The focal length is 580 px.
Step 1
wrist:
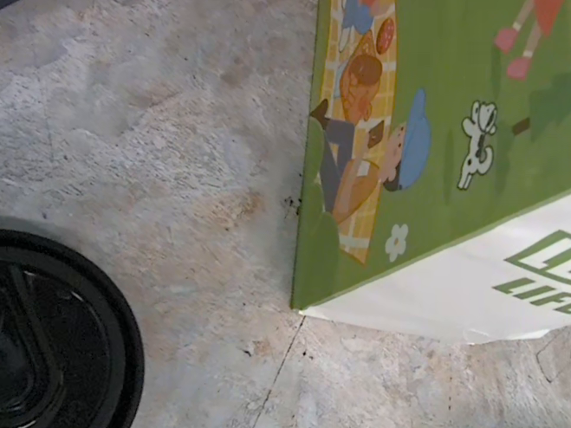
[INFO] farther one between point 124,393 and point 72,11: point 72,11
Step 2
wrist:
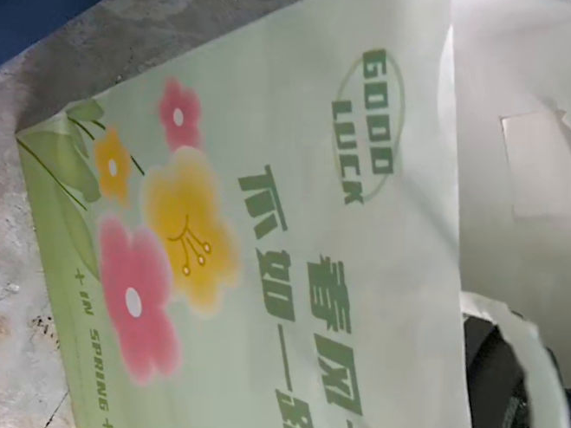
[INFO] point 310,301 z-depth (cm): 16.4
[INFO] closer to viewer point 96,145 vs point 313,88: point 313,88
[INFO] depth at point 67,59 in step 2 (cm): 35.2
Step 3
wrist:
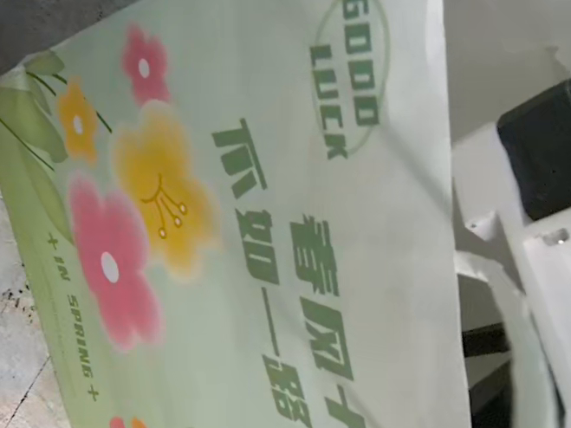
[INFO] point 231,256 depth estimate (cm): 18.0
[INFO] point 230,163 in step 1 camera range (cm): 28.3
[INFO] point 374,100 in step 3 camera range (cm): 12.2
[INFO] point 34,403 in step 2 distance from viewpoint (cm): 32.3
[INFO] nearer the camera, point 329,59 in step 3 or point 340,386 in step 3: point 329,59 in step 3
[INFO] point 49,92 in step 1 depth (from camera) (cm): 26.1
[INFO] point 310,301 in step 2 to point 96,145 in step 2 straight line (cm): 13.5
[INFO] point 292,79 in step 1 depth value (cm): 31.1
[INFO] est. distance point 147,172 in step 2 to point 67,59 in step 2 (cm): 15.2
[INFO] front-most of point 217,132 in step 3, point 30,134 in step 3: point 217,132 in step 3
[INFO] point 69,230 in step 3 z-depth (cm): 27.4
